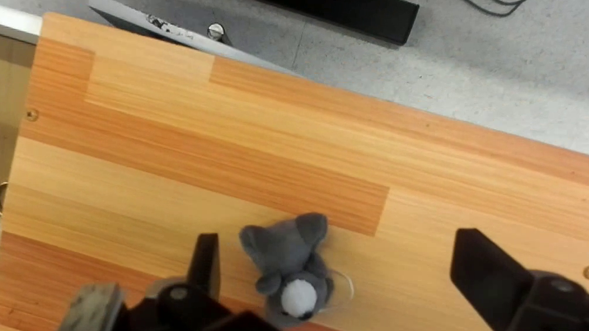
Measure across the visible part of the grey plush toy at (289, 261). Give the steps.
True size ≈ 5.8 cm
Edges: (281, 221), (302, 322)
Size in the image = sqrt((302 - 281)^2 + (322 - 221)^2) = 103 px
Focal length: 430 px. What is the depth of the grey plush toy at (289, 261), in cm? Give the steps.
Depth = focal length * true size / size in the image = 430 * 5.8 / 103 = 24.2 cm
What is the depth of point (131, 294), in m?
0.26
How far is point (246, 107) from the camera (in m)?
0.25
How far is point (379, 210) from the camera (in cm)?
24.5
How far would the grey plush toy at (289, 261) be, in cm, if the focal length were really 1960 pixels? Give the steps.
Depth = focal length * true size / size in the image = 1960 * 5.8 / 103 = 110.4 cm
